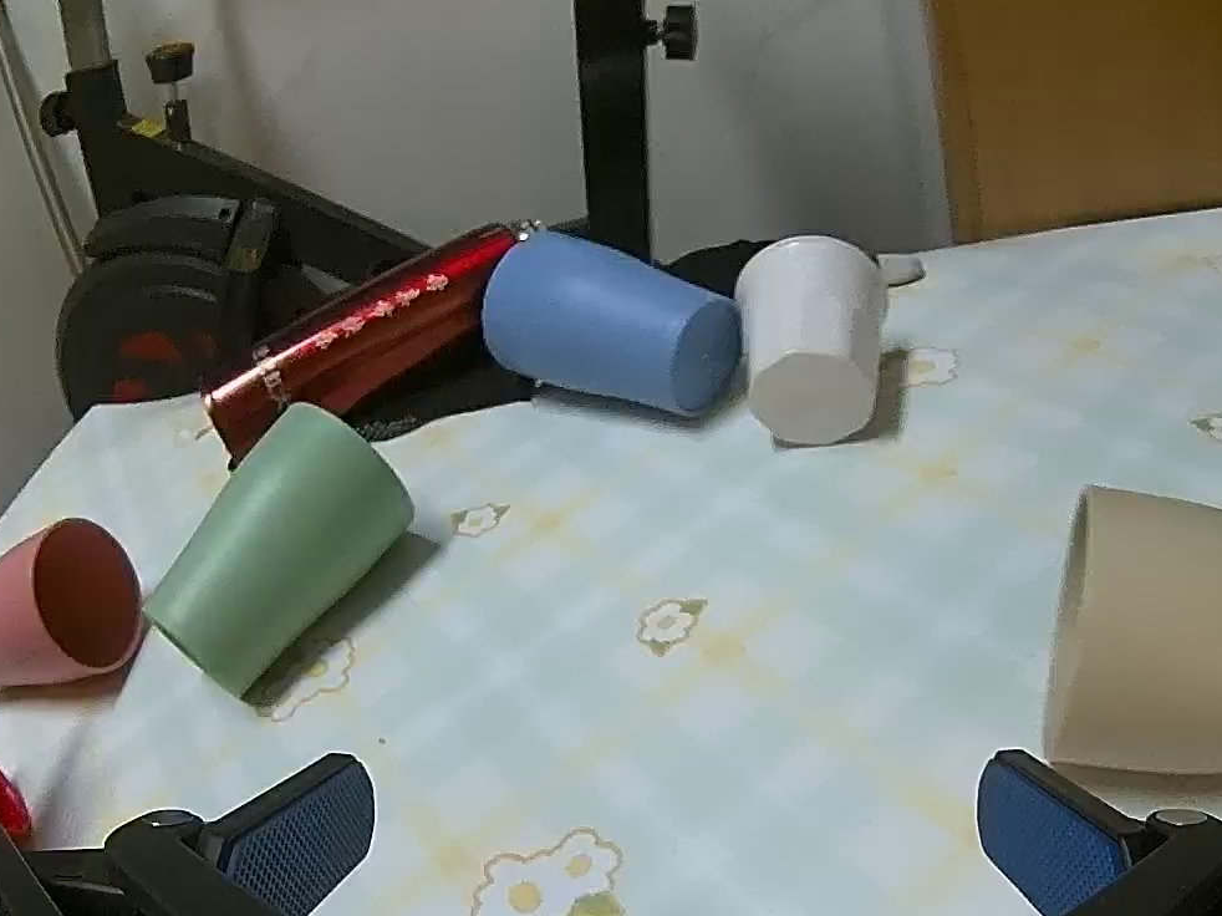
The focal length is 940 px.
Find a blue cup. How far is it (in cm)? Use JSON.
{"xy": [578, 314], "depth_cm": 38.7}
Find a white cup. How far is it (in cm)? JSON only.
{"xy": [813, 298], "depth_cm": 34.6}
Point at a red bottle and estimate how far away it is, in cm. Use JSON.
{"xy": [377, 331], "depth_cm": 43.6}
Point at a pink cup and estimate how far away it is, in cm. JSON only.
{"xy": [51, 612], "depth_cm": 33.5}
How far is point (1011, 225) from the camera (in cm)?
49.3
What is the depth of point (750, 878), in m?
0.235
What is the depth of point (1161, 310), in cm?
38.0
